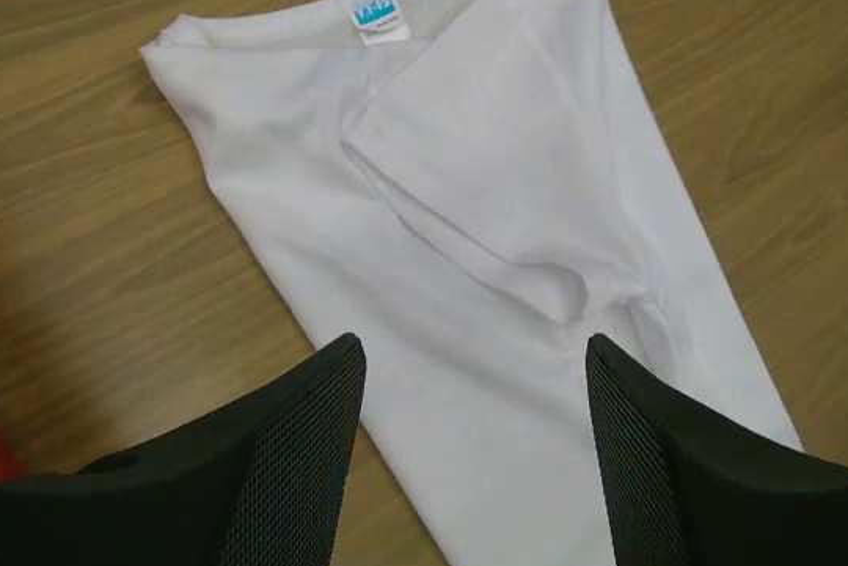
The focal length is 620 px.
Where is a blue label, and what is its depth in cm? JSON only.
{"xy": [379, 7], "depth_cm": 31.6}
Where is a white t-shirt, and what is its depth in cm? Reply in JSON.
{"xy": [456, 192], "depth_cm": 32.3}
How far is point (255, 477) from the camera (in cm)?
8.3
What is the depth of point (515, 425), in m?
0.32
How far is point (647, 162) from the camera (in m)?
0.36
